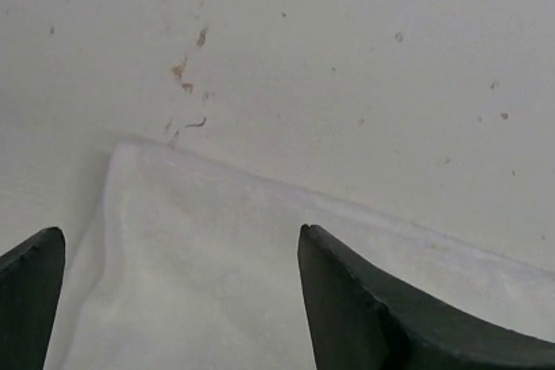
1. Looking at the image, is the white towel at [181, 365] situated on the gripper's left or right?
Left
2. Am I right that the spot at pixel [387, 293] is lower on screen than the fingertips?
Yes
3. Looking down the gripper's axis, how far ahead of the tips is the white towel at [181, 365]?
3.8 centimeters
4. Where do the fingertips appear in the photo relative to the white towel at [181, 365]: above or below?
Above
